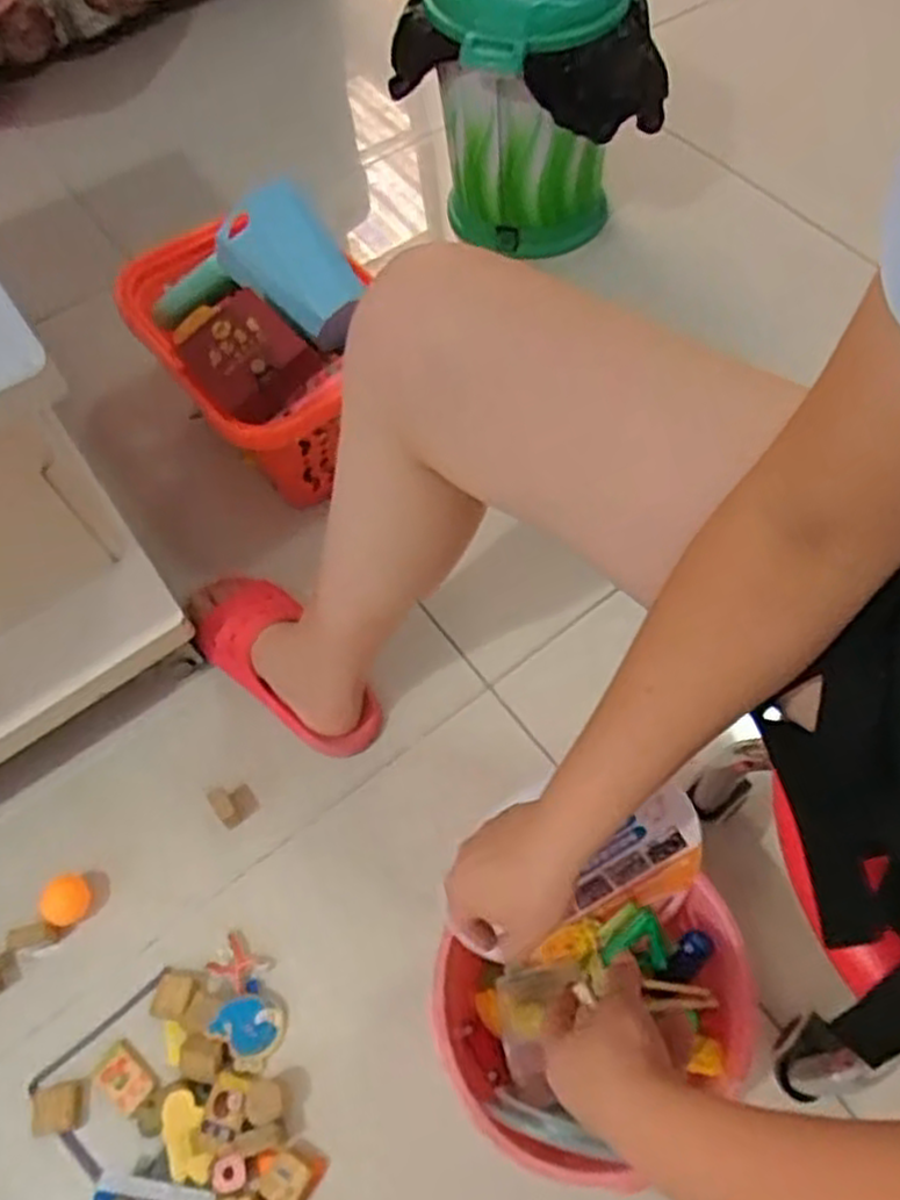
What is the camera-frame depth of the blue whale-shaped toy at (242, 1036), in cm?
70.5
